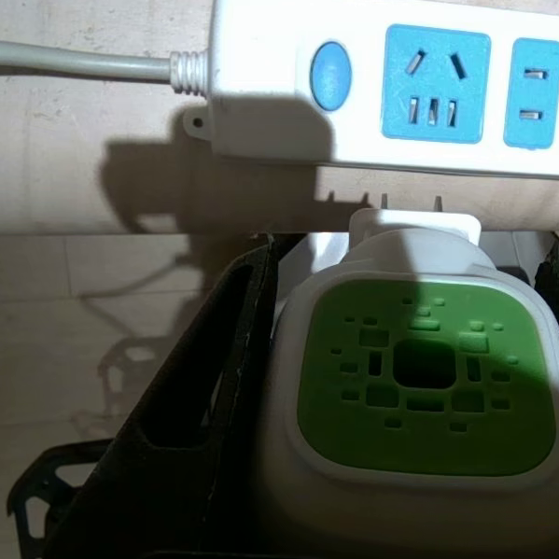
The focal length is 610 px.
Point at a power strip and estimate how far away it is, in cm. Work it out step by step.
Pixel: (352, 79)
Edge pixels: (439, 171), (459, 5)
Apparent size = sqrt((459 - 439)^2 + (171 - 5)^2) = 167 px
Real size: about 5.2 cm
Distance = focal length * real size / apparent size = 610 * 5.2 / 167 = 19.0 cm
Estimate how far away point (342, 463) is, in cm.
7.7
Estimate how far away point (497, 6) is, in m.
0.210
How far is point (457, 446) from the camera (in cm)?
7.9
